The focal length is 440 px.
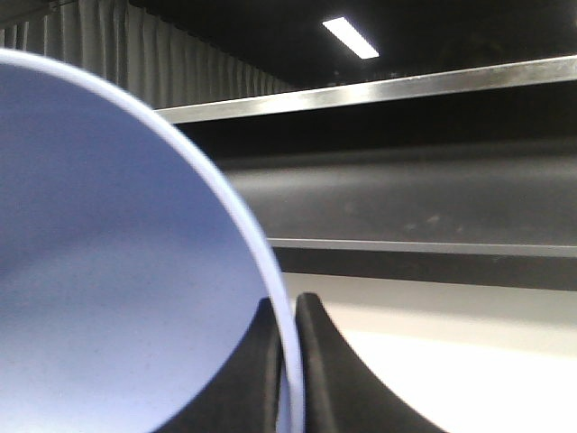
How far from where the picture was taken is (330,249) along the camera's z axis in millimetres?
333

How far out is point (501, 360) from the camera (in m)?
0.330

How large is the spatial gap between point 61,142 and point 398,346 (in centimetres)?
30.7

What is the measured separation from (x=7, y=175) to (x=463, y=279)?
0.253 meters

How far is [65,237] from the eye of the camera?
0.500 ft

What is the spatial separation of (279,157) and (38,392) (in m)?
0.265

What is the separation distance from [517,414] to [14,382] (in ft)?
1.054

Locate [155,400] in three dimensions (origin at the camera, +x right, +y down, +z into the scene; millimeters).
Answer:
(-45, 64, 146)

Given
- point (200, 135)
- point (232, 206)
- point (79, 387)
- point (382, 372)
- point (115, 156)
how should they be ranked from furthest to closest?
point (200, 135), point (382, 372), point (79, 387), point (115, 156), point (232, 206)

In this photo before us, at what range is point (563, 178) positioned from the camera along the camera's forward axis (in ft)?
0.979

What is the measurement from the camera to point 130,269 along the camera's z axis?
15.1 cm

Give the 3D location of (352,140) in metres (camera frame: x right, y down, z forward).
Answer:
(0.047, -0.053, 0.348)

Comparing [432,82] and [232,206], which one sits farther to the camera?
[432,82]

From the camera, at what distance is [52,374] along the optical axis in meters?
0.153

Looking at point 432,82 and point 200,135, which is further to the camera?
point 200,135

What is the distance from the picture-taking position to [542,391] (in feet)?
1.041

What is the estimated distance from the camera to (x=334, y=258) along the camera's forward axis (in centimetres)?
32.8
